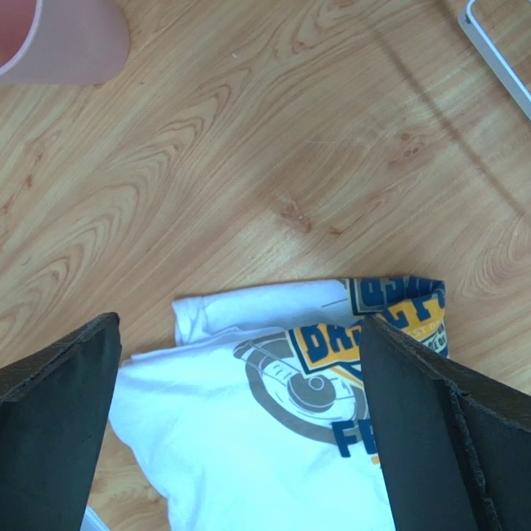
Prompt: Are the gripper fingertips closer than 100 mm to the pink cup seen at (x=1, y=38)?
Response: no

